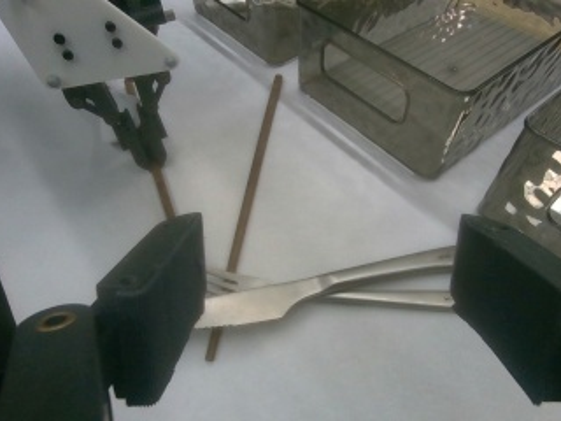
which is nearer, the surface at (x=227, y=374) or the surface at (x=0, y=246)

surface at (x=227, y=374)

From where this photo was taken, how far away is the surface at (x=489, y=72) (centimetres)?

34.5

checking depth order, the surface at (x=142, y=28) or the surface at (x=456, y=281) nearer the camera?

surface at (x=456, y=281)

